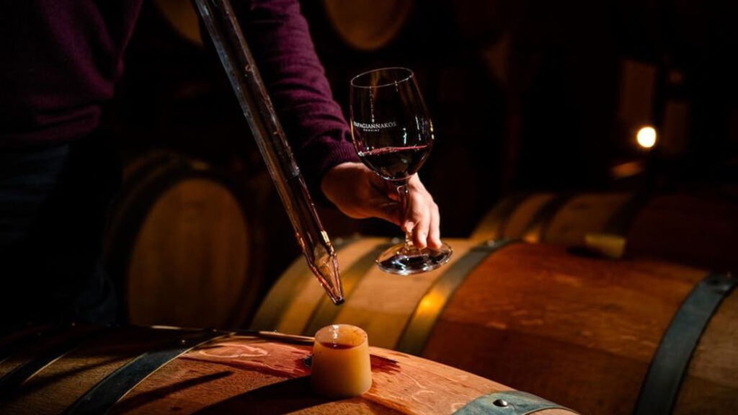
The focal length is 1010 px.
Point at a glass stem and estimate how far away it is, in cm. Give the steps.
Position in the image: (405, 210)
Endpoints: (401, 181), (409, 248)
Apparent span = sqrt((409 - 401)^2 + (248 - 181)^2) = 67 px
Actual span ≈ 6.9 cm
Distance = focal length * actual span / apparent span = 1010 * 6.9 / 67 = 104.0 cm
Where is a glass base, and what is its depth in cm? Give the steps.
Position in the image: (412, 259)
Endpoints: (376, 262), (450, 256)
Apparent span = sqrt((450 - 376)^2 + (262 - 256)^2) = 74 px
Actual span ≈ 8.0 cm
Distance = focal length * actual span / apparent span = 1010 * 8.0 / 74 = 109.2 cm
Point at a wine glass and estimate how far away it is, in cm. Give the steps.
Position in the image: (395, 151)
Endpoints: (380, 68), (416, 272)
Apparent span = sqrt((416 - 380)^2 + (272 - 68)^2) = 207 px
Actual span ≈ 20.1 cm
Distance = focal length * actual span / apparent span = 1010 * 20.1 / 207 = 98.1 cm
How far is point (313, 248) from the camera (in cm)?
96.5
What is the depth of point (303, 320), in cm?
135.9
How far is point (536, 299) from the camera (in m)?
1.299
